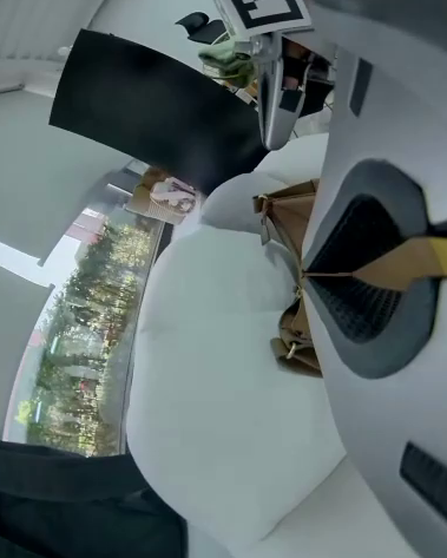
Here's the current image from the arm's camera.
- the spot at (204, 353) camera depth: 19.7 cm
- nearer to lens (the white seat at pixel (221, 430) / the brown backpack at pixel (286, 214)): the white seat
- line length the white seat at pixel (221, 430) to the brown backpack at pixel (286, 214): 28.8 cm
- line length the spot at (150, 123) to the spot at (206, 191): 31.5 cm
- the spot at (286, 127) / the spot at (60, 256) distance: 77.6 cm
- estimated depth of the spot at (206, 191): 64.5 cm
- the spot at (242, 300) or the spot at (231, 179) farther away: the spot at (231, 179)
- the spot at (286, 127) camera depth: 15.3 cm
